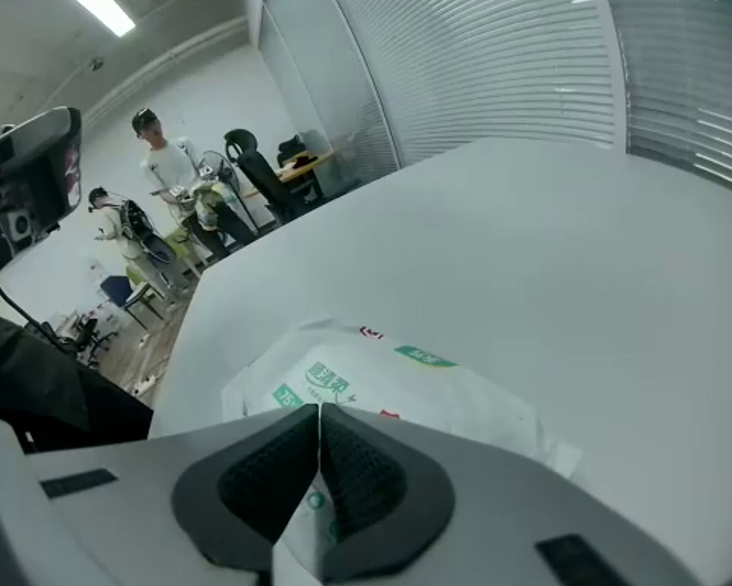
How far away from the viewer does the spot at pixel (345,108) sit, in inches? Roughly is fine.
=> 54 inches
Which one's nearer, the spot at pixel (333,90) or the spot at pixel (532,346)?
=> The spot at pixel (532,346)
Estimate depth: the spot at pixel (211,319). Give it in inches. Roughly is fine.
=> 12 inches
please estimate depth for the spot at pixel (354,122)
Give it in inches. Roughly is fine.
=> 55 inches
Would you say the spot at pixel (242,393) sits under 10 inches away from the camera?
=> Yes
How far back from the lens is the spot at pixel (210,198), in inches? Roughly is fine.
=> 40 inches
